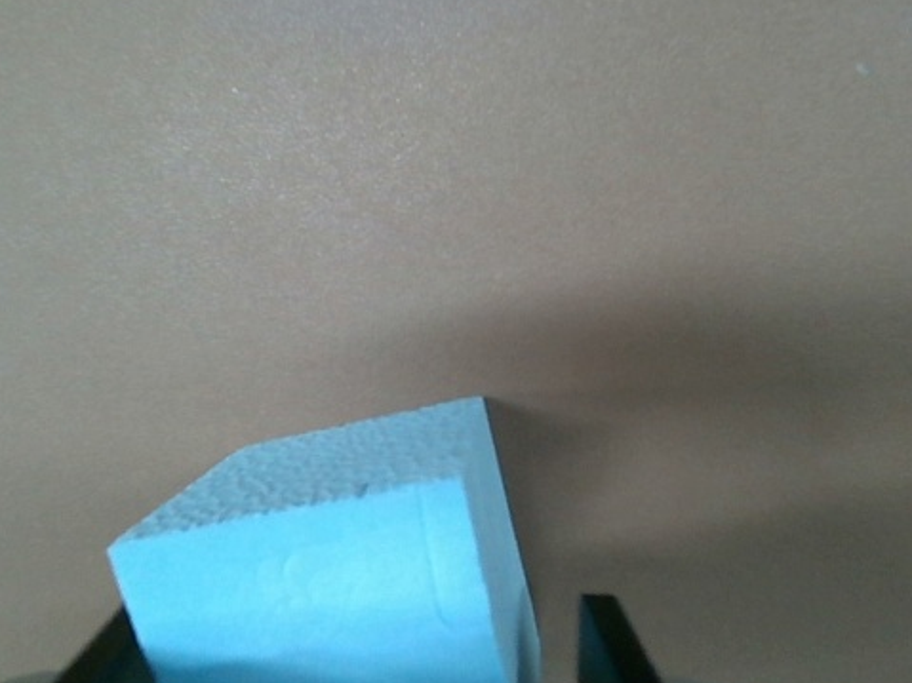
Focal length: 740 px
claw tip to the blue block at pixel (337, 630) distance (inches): 2.3
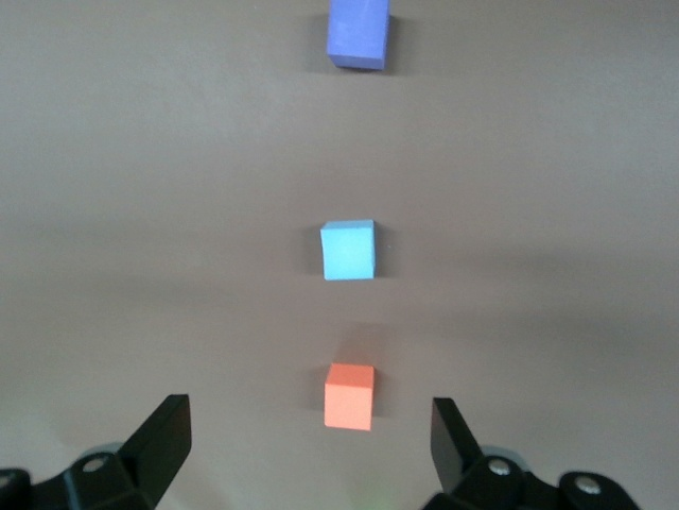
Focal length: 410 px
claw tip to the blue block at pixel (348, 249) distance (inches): 12.9
